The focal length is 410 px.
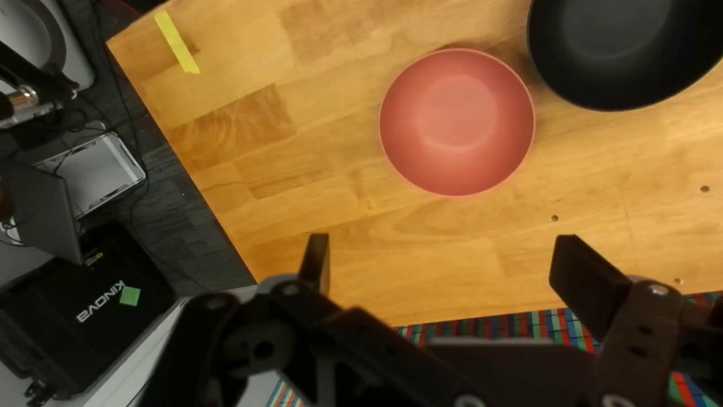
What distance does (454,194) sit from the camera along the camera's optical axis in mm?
510

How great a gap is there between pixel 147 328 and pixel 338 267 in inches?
67.46

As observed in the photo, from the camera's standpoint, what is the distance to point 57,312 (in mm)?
1646

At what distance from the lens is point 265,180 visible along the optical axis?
65.6 centimetres

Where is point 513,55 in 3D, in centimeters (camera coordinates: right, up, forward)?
(16.9, 16.9, 46.8)

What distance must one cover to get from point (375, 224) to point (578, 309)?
49.9cm

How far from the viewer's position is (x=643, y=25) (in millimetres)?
417

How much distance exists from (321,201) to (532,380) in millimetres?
572

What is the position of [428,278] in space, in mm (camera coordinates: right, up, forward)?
(104, -116, 660)

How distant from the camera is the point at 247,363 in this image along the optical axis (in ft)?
0.368

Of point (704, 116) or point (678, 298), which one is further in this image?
point (704, 116)

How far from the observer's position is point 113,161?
169.8 centimetres

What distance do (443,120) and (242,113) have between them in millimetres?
292

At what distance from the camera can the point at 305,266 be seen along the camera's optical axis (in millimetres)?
130

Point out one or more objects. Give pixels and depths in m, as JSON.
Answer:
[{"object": "black bowl", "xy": [616, 51], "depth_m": 0.434}, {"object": "brown bowl", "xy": [456, 121], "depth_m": 0.522}]

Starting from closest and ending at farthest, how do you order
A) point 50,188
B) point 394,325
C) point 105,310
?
point 394,325 < point 50,188 < point 105,310

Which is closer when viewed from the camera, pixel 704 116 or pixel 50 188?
pixel 704 116

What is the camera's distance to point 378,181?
0.599 meters
